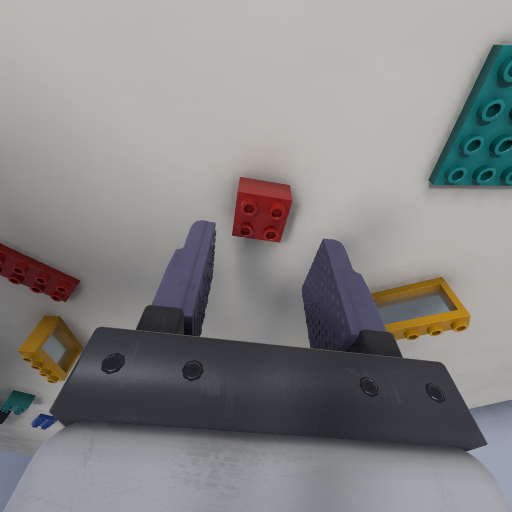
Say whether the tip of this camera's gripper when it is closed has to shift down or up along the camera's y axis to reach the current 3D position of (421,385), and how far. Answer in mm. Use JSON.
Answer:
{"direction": "down", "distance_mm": 32}

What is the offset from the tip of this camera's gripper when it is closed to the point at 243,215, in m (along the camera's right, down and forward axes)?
(-0.011, -0.026, 0.019)

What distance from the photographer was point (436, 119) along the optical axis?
0.132 metres

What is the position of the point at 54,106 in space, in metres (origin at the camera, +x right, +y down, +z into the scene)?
(-0.105, -0.078, 0.132)

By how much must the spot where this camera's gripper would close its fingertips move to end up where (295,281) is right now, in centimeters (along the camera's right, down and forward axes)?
(3.0, 2.0, 8.5)

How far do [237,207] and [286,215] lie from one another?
0.029 metres

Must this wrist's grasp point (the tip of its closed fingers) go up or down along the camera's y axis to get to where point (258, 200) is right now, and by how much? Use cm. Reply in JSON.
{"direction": "up", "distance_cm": 3.3}

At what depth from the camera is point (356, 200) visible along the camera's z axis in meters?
0.164

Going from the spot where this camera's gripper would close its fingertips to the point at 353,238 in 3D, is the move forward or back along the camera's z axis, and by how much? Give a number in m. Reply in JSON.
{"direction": "forward", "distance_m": 0.053}

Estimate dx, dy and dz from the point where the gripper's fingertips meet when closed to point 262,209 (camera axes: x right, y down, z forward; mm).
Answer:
(0, -29, 16)

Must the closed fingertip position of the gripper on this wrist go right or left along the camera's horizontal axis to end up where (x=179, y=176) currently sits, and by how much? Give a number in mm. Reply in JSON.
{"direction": "left", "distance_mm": 51}

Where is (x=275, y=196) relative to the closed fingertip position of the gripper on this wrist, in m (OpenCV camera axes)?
(0.007, -0.035, 0.012)

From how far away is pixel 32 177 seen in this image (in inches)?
6.22

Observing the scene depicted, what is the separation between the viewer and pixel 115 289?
0.748ft

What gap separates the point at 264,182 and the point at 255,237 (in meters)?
0.034

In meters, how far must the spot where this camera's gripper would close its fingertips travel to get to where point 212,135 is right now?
0.074

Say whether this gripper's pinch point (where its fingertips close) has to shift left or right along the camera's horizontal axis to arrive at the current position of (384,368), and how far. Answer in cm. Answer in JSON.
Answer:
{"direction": "right", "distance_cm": 3.0}

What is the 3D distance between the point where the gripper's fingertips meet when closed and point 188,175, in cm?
7.2

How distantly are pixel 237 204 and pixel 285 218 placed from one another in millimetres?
30

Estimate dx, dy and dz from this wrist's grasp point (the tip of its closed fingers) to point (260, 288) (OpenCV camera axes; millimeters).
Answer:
(0, 27, 92)
